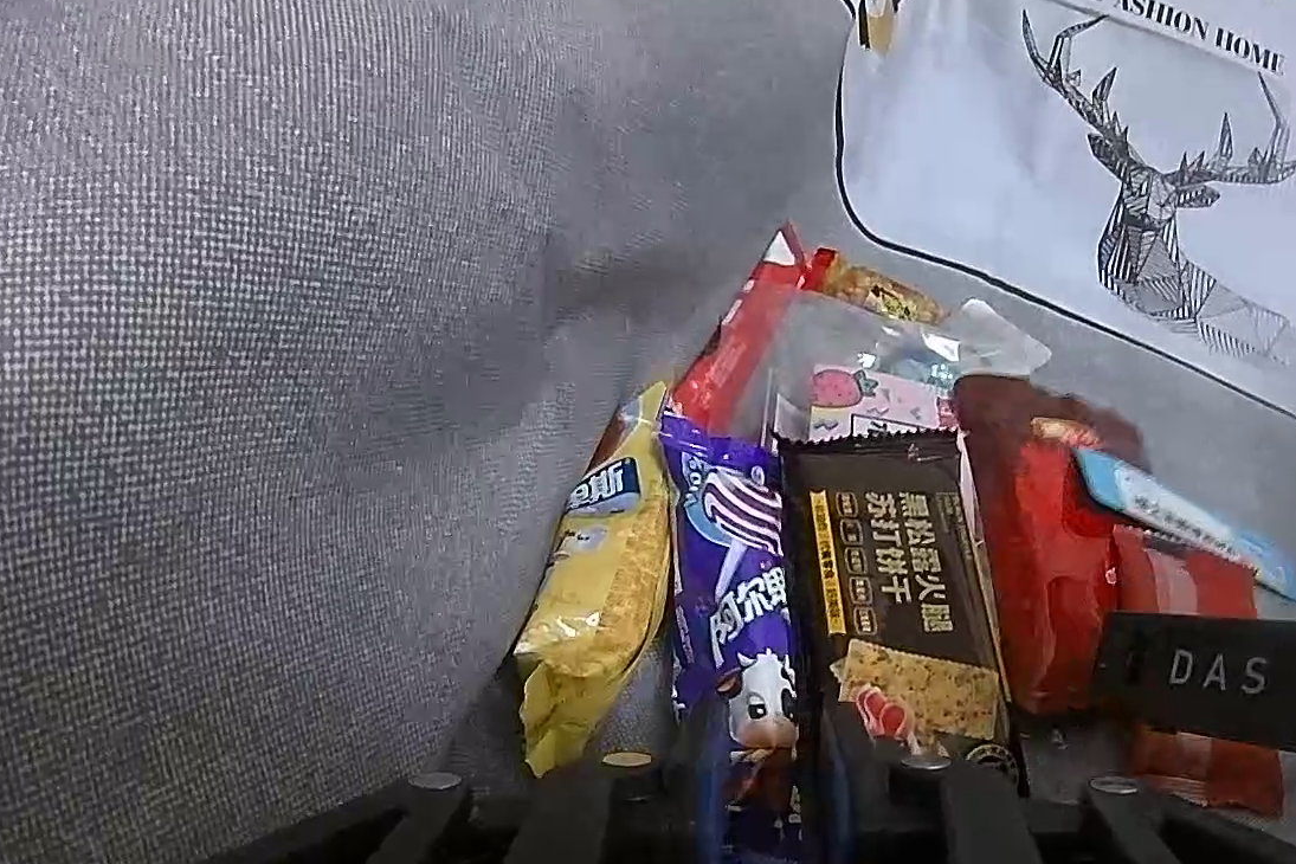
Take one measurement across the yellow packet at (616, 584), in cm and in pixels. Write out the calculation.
True size ≈ 2.9 cm
Opposite edges: (551, 560), (665, 602)
Size in the image = √((665 - 551)² + (602 - 560)²) = 121 px
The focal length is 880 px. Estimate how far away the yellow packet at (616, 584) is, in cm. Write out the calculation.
Depth = focal length × true size / size in the image = 880 × 2.9 / 121 = 21.1 cm
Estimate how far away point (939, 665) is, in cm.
19.9
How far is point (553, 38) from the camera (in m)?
0.146
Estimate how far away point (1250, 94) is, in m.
0.416
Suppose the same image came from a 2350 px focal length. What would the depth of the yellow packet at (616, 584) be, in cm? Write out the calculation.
Depth = focal length × true size / size in the image = 2350 × 2.9 / 121 = 56.3 cm
